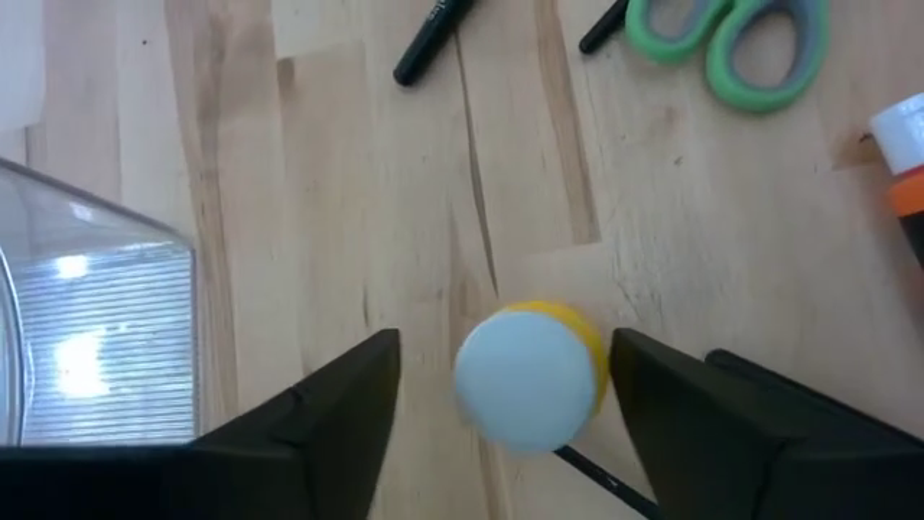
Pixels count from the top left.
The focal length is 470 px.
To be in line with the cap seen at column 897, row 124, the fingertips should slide 0.130m to the right.
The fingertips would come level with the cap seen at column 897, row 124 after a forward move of 0.060m.
